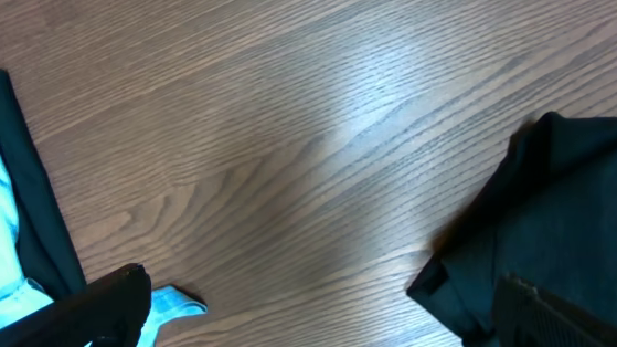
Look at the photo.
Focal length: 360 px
Distance between end-effector fingertips and the light blue garment at 7,295, in cm? A rough figure will do.
Answer: 35 centimetres
